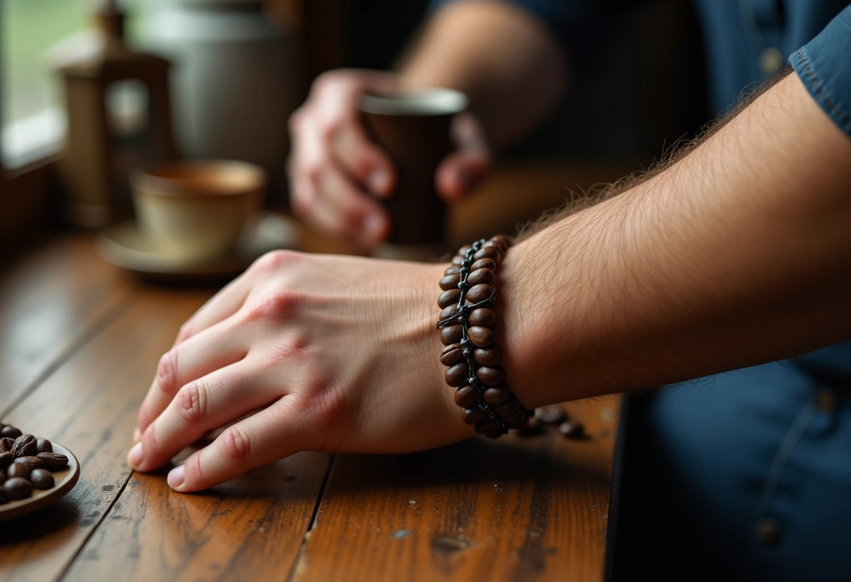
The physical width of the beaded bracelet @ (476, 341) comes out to 25 mm.
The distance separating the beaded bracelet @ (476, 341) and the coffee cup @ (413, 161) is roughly 245 mm.
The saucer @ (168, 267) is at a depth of 806 mm.
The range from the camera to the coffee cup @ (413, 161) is 804 mm.
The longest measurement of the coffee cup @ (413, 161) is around 106 mm.
